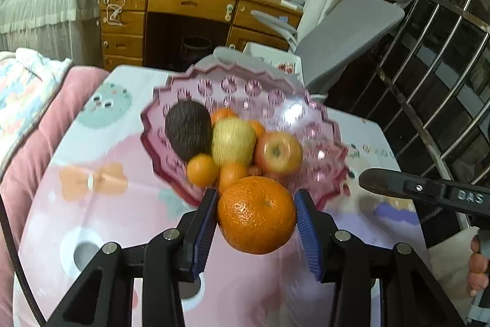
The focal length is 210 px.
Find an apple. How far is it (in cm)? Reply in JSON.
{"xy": [278, 153], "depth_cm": 26.3}
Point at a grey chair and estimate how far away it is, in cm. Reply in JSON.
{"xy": [352, 27], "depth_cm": 54.3}
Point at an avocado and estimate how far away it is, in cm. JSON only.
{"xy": [188, 129], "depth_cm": 22.5}
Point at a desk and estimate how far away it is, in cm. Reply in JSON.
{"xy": [186, 10], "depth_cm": 93.6}
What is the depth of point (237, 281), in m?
0.200
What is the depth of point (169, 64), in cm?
151.1
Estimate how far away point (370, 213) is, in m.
0.311
